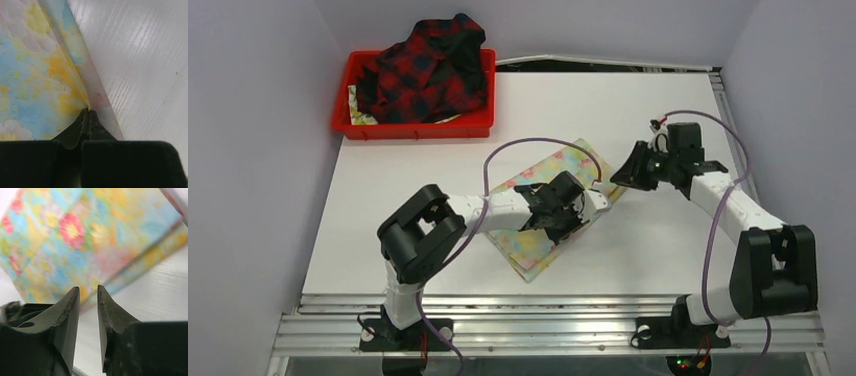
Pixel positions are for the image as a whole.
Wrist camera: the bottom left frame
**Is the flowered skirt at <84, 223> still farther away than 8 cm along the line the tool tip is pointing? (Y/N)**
Y

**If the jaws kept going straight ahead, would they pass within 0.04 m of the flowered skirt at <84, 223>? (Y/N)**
Y

